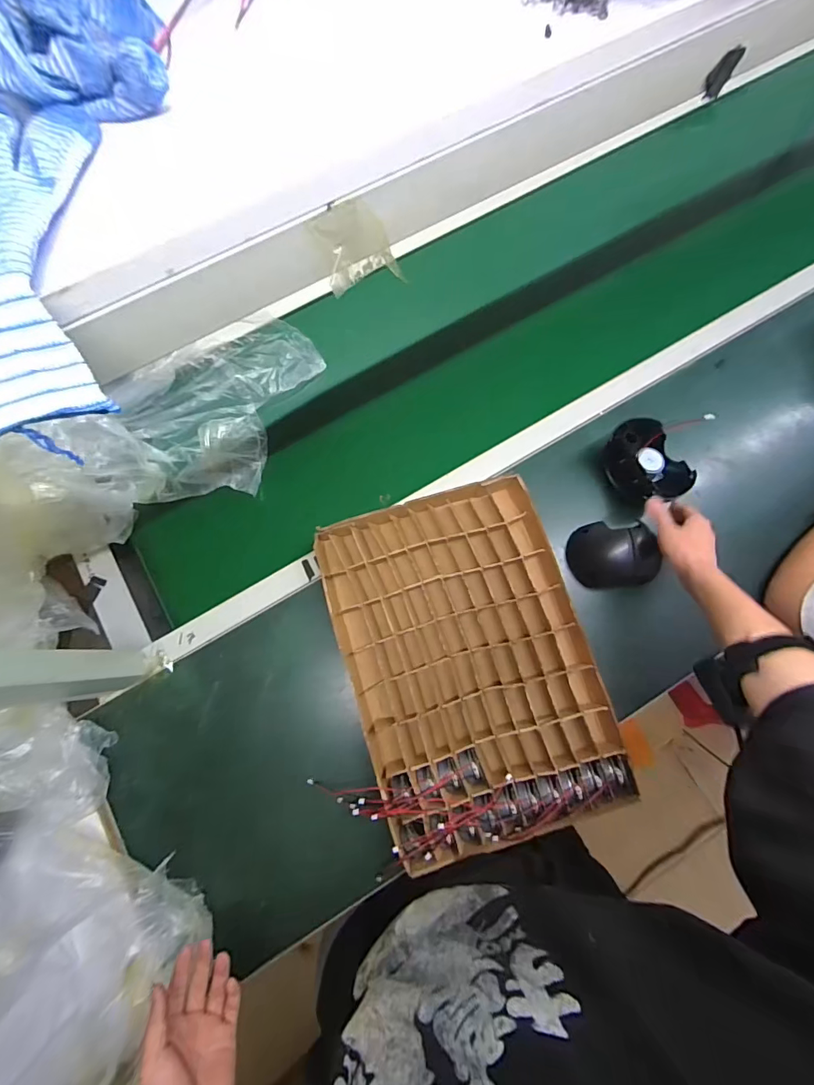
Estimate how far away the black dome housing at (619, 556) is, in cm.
64.4
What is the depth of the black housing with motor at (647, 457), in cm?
66.4
